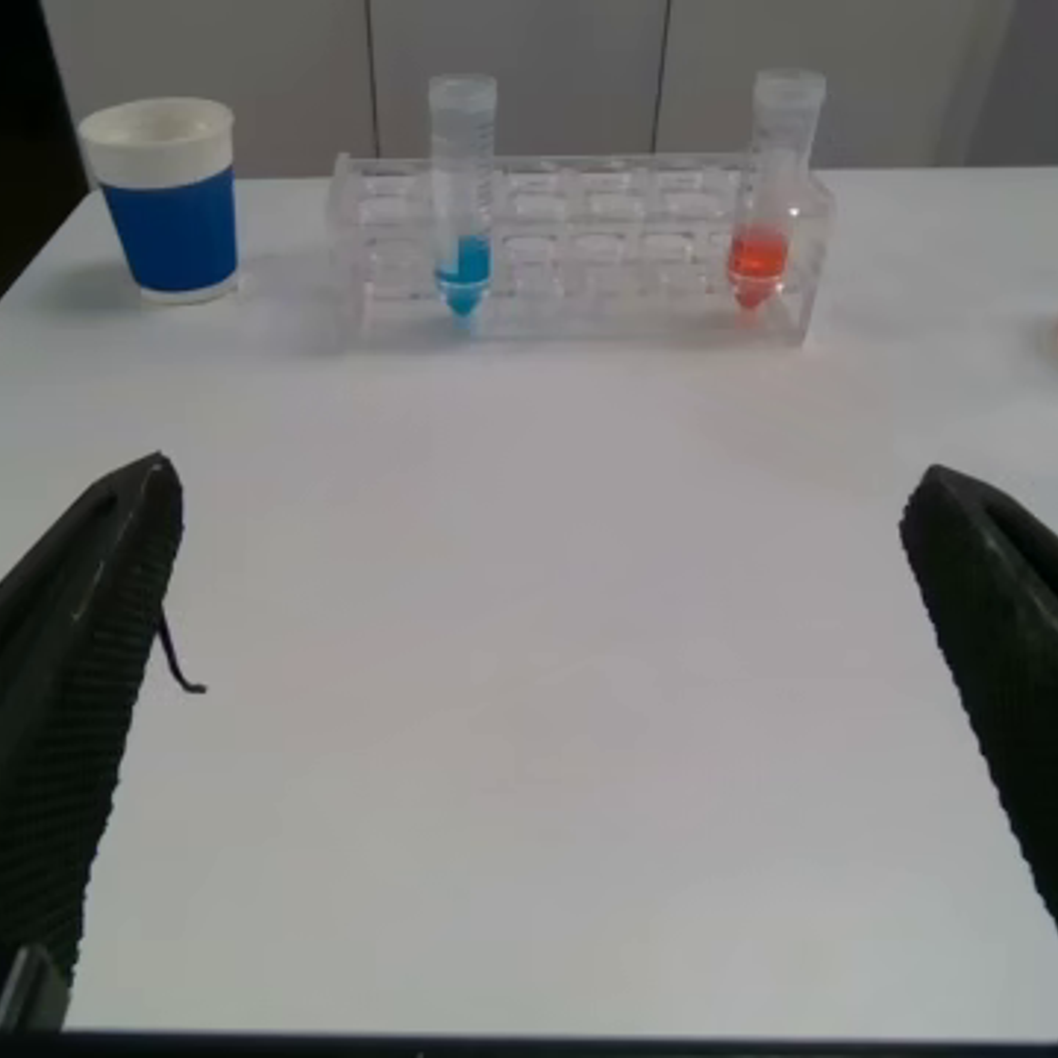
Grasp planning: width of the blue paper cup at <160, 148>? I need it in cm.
Close to 6.2 centimeters.
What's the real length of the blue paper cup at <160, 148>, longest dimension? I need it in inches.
About 4.2 inches.
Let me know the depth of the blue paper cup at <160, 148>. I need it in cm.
Its depth is about 46.3 centimeters.
